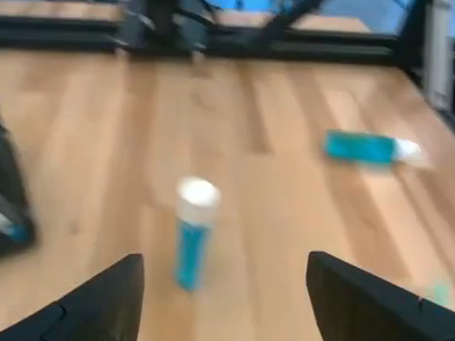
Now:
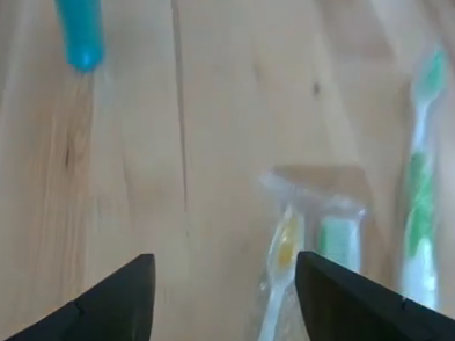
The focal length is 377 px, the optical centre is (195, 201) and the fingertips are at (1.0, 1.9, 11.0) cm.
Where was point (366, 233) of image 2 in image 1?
out of view
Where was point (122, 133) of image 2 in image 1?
out of view
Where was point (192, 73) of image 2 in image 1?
[265, 296]
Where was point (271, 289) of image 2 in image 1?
out of view
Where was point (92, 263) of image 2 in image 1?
out of view
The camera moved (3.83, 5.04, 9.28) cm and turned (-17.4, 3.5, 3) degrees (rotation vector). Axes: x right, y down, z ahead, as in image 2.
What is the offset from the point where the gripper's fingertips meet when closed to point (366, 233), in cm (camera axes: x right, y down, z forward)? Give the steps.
In image 1: out of view, so can't triangulate
Depth ≈ 17.2 cm
Right of the camera = (x - centre x) · depth / focal length = (366 - 195) · 17.2 / 377 = 7.8 cm
Down from the camera = (y - centre y) · depth / focal length = (233 - 201) · 17.2 / 377 = 1.5 cm
From the fingertips = (right, down, depth) - fingertips = (7.8, 1.5, 17.2) - (1.0, 1.9, 11.0) = (6.8, -0.4, 6.2) cm
If I closed now, would that point be between the fingertips? no
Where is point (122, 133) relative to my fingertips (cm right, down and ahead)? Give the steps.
In image 1: out of view, so can't triangulate
Depth ≈ 18.4 cm
Right of the camera = (x - centre x) · depth / focal length = (122 - 195) · 18.4 / 377 = -3.6 cm
Down from the camera = (y - centre y) · depth / focal length = (133 - 201) · 18.4 / 377 = -3.3 cm
From the fingertips = (right, down, depth) - fingertips = (-3.6, -3.3, 18.4) - (1.0, 1.9, 11.0) = (-4.6, -5.2, 7.4) cm
If I closed now, would that point be between the fingertips? no
